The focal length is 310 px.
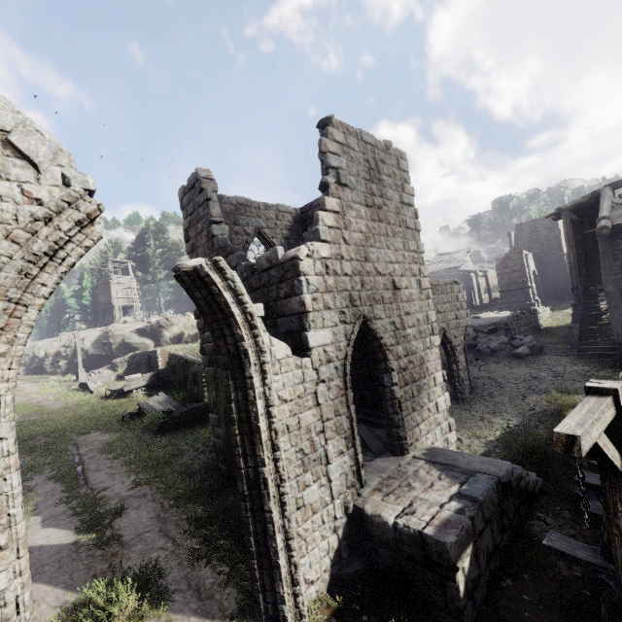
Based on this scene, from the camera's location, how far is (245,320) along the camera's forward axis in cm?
581

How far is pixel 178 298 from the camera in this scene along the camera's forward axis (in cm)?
5494

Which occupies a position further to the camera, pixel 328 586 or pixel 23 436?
pixel 23 436

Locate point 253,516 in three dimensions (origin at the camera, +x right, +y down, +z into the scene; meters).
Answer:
(-1.07, 3.81, 5.77)

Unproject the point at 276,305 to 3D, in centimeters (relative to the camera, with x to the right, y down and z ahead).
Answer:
(-86, -13, 778)

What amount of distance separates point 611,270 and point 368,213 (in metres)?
14.4

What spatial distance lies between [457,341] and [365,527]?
1024cm

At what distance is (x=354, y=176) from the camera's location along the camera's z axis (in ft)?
29.3

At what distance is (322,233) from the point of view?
7.54m

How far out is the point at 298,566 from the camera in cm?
573

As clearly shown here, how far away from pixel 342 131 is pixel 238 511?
11.4 m

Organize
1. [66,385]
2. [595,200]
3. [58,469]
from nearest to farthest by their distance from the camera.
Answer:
[58,469] → [595,200] → [66,385]

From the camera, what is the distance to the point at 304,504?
6.29 metres

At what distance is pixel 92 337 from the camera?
35.1 m

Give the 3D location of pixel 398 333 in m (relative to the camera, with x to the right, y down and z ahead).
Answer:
(2.65, 0.69, 9.37)

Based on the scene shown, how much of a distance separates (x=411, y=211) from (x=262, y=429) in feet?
29.2

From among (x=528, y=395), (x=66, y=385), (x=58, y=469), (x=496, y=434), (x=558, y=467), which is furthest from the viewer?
(x=66, y=385)

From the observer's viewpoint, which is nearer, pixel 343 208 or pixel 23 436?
pixel 343 208

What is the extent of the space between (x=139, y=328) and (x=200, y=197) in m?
28.5

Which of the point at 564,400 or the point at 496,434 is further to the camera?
the point at 564,400

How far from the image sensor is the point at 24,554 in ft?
12.4

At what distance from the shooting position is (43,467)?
40.3 feet

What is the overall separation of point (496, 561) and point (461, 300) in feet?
36.7
